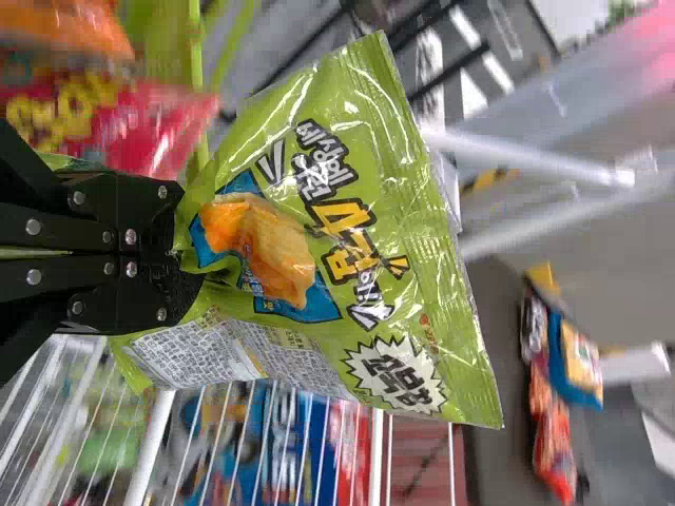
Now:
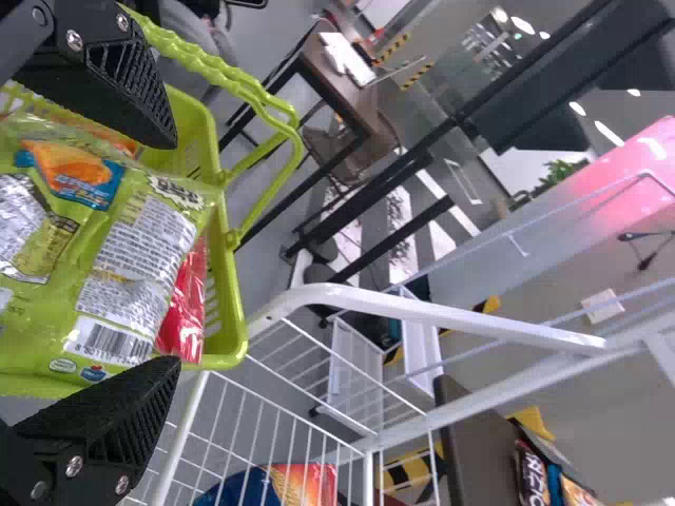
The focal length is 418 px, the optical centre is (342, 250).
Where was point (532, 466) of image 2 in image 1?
[535, 313]
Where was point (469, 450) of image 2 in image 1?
[478, 296]
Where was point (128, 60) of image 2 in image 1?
moved
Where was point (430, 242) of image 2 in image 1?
[461, 100]
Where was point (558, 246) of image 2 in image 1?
[601, 101]
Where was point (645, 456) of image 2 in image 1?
[643, 309]
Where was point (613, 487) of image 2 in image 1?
[606, 334]
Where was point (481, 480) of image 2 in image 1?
[486, 321]
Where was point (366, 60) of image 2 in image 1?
out of view
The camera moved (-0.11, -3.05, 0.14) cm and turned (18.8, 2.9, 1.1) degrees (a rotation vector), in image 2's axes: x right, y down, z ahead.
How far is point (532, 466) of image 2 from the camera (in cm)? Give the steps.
Match in image 1: (535, 313)
Lens distortion: small
Corrected for the turn = (535, 313) rotated by (-18.8, -2.9, -1.1) degrees = (532, 459)
Parallax in y = 459 - 466 = -7 px, too small to triangulate
Estimated depth ≈ 119.2 cm
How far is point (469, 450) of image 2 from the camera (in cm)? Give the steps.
Match in image 1: (478, 296)
Lens distortion: small
Corrected for the turn = (478, 296) rotated by (-18.8, -2.9, -1.1) degrees = (469, 441)
Parallax in y = 441 - 450 = -9 px, too small to triangulate
Estimated depth ≈ 109.1 cm
